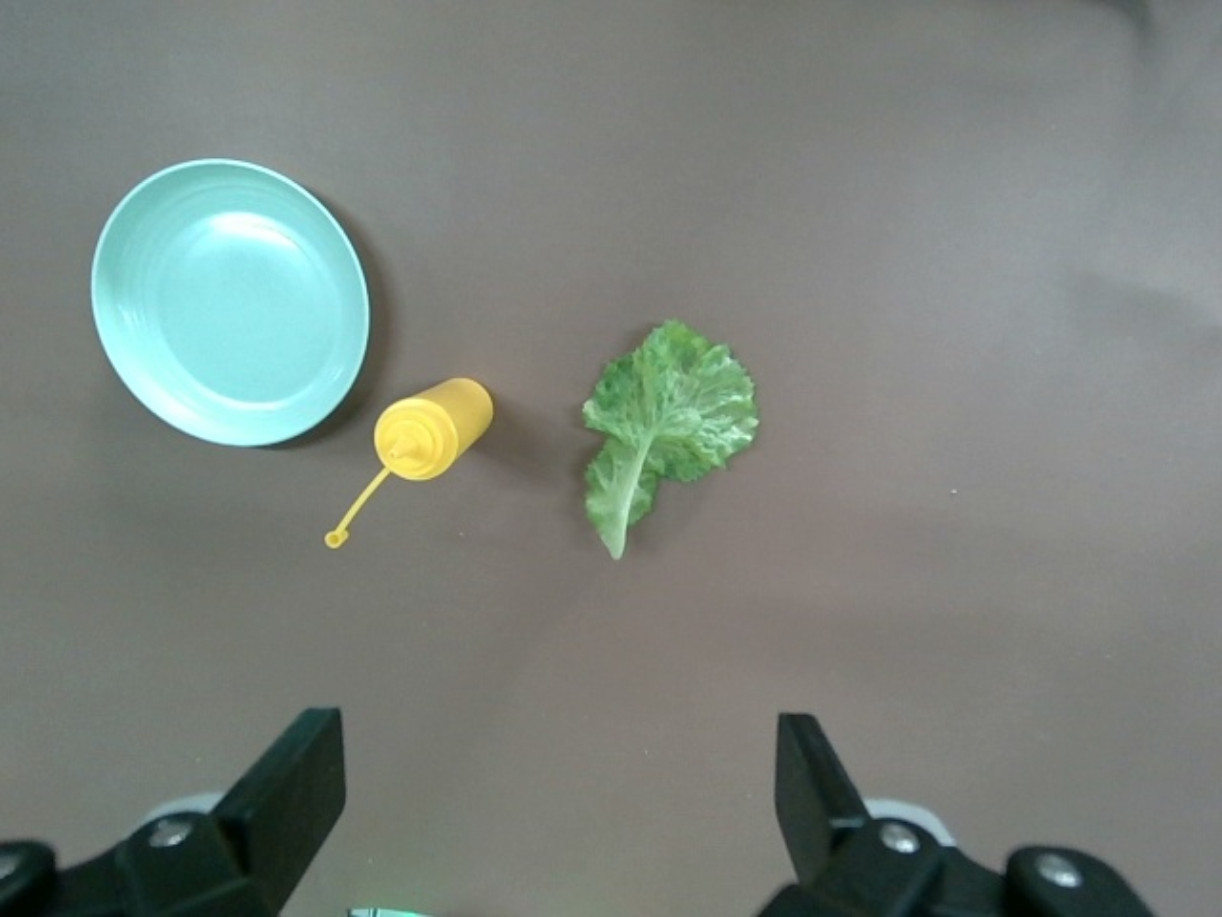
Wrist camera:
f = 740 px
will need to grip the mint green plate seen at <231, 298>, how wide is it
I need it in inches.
Around 7.8 in across.

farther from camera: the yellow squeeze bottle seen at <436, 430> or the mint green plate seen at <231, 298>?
Farther: the mint green plate

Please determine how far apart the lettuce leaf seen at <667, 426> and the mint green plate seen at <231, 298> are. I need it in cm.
My estimate is 33.3 cm.

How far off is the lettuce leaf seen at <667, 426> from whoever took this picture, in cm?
53.5 cm, roughly.

